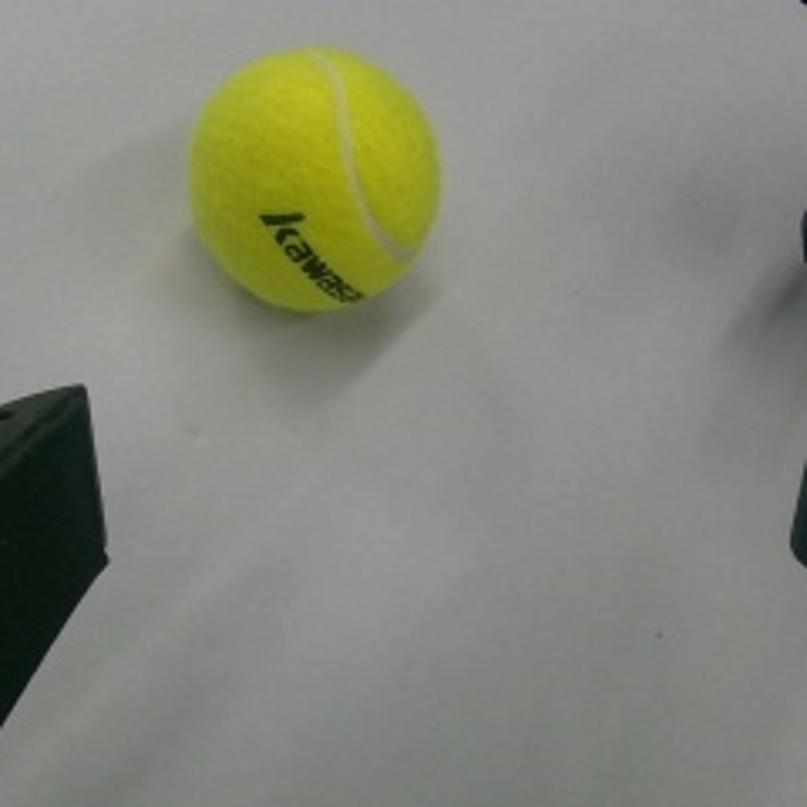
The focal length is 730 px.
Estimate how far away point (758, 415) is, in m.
0.250
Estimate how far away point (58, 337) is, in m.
0.192
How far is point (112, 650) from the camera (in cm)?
16.4
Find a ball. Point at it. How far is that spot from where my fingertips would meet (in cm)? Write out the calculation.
Where the fingertips would meet: at (435, 416), depth ≈ 11.2 cm
Ball: at (314, 179), depth ≈ 16.4 cm
Ahead = object depth - fingertip depth = 16.4 - 11.2 = 5.2 cm
Right of the fingertips ≈ -2.2 cm
Down from the fingertips ≈ -5.2 cm
Straight-line distance = sqrt(ahead^2 + right^2 + down^2) = sqrt(5.2^2 + (-2.2)^2 + (-5.2)^2) = 7.7 cm
